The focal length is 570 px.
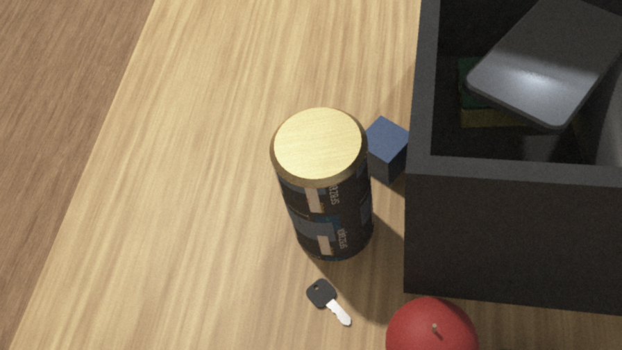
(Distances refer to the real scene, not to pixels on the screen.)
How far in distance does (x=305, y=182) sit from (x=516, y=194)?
12.9cm

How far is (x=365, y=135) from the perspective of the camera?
380 millimetres

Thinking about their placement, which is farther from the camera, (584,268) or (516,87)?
(516,87)

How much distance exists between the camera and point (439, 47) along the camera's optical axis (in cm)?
55.6

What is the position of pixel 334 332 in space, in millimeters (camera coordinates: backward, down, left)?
(-432, 118, -18)

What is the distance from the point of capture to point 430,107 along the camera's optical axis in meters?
0.321

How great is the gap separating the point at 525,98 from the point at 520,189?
105mm

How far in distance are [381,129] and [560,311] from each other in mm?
196

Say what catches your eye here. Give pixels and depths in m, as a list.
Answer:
- cube (387, 149): 0.472 m
- key (327, 299): 0.444 m
- can (325, 181): 0.363 m

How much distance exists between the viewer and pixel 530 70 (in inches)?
15.55

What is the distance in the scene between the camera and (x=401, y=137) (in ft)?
1.566

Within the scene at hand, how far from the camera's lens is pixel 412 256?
38.4 centimetres

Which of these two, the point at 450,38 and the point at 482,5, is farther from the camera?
the point at 450,38

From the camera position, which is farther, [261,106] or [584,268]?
[261,106]

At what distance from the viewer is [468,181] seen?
11.71 inches

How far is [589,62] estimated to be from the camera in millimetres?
403

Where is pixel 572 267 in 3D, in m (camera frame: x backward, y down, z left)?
(-0.360, 0.058, -0.164)

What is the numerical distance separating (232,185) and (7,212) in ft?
3.625
